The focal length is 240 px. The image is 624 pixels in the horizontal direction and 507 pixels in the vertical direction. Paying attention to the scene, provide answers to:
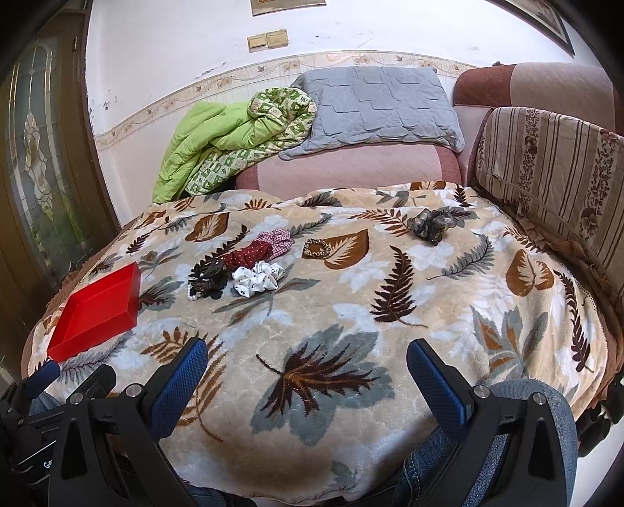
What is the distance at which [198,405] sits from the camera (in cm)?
22.0

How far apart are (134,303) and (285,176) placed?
0.58m

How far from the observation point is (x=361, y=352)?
0.843 feet

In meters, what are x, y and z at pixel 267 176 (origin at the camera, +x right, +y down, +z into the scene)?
(-0.132, -0.308, 0.739)

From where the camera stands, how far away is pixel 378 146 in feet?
2.28

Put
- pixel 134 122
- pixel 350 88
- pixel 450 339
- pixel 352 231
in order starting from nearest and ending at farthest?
pixel 450 339 → pixel 352 231 → pixel 350 88 → pixel 134 122

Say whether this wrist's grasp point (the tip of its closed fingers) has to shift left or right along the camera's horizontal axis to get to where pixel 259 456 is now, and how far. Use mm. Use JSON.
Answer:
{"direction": "left", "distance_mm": 47}

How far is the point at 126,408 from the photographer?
0.05 m

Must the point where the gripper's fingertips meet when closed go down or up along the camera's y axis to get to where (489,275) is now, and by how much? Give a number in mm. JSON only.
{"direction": "up", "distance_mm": 27}

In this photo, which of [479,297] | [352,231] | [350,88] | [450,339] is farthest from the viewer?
[350,88]

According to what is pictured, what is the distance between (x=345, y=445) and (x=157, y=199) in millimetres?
1010

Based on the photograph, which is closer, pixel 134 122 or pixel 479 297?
pixel 479 297

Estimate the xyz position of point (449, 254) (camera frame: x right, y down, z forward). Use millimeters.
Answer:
(276, -30, 408)

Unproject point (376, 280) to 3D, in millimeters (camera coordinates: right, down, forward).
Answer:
(113, 17, 378)

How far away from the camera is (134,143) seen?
0.89 meters

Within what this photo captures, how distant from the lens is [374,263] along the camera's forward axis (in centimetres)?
42.3

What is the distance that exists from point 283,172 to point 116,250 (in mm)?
646

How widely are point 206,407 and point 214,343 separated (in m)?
0.10

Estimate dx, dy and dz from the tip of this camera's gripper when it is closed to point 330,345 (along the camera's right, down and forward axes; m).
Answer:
(0.026, 0.052, 0.143)

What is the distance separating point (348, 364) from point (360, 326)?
58mm

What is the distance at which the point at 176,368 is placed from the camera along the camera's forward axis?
0.255 ft

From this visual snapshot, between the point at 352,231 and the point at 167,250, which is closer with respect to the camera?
the point at 352,231

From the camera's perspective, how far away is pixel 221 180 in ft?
2.54

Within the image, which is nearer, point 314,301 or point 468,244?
point 314,301

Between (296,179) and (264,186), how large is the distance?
0.11 meters

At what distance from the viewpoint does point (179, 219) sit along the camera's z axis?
68.4 centimetres

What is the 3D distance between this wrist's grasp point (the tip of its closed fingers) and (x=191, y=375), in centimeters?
6.7
